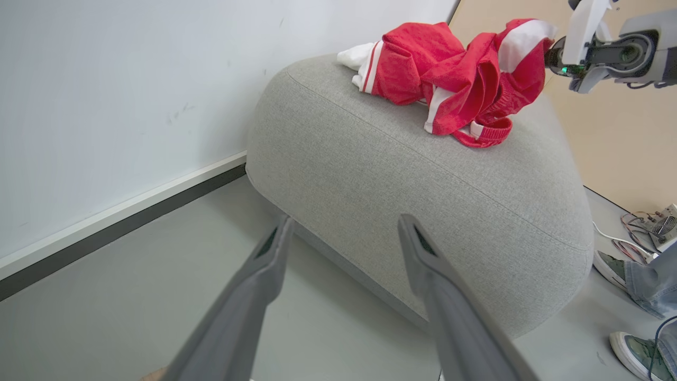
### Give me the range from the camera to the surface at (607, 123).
About 125.0 cm.

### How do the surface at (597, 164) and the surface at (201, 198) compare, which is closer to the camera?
The surface at (201, 198).

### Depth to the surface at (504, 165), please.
About 34.3 cm.

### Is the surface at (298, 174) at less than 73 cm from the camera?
Yes.

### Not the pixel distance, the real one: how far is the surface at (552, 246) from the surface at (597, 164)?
About 155.1 cm.

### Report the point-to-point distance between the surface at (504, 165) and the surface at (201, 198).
About 61.8 cm.

